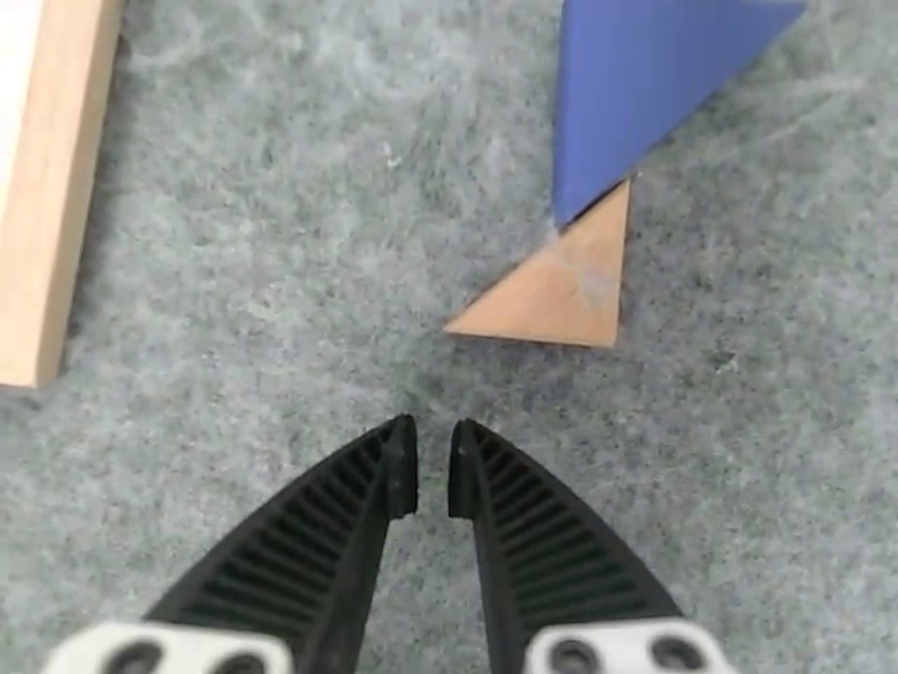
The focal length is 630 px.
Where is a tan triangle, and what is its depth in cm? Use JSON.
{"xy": [561, 288], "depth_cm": 12.8}
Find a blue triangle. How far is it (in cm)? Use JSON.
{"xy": [632, 84], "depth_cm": 12.7}
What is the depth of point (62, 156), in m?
0.117
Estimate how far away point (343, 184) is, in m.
0.131
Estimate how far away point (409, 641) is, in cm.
13.8
